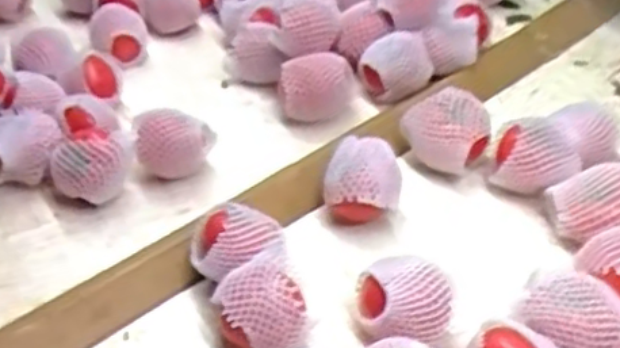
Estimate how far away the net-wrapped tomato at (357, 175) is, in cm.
83.8
